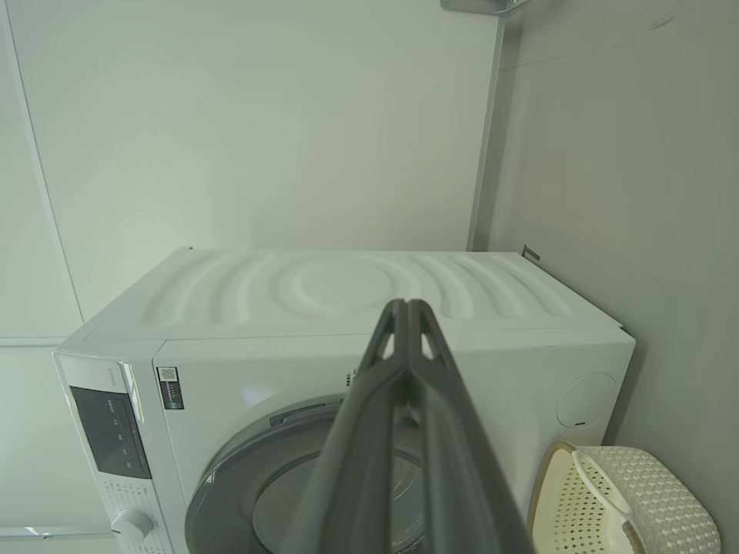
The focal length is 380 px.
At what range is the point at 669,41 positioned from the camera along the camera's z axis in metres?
0.51

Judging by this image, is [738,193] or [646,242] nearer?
[738,193]

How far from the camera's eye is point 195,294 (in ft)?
2.08

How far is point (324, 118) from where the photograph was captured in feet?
3.06

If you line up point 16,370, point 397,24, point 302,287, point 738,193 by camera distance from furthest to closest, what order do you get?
1. point 16,370
2. point 397,24
3. point 302,287
4. point 738,193

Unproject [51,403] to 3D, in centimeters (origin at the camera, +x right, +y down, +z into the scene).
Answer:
(-93.6, 37.3, 110.8)

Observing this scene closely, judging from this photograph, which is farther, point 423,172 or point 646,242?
point 423,172

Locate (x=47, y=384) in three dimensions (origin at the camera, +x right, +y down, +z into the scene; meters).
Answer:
(-0.928, 0.309, 1.089)

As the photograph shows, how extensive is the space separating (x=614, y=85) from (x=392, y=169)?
0.51m

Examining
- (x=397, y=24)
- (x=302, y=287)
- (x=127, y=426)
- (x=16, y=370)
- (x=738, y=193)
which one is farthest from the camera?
(x=16, y=370)

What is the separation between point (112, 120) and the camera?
902 millimetres

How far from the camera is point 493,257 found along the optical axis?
81.3 centimetres

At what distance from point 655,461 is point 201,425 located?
612 mm

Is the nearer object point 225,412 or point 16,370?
point 225,412

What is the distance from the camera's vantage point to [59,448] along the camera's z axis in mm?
1154

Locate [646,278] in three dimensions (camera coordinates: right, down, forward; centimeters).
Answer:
(40.3, 0.2, 52.2)

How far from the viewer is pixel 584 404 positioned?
1.694 ft

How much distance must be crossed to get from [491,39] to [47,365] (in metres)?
1.46

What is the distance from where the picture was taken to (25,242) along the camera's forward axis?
3.154ft

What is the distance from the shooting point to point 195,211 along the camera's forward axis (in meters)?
0.97

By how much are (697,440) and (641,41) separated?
0.58 metres

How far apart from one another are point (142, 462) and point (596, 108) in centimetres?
93.6

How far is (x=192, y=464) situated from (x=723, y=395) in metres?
0.68
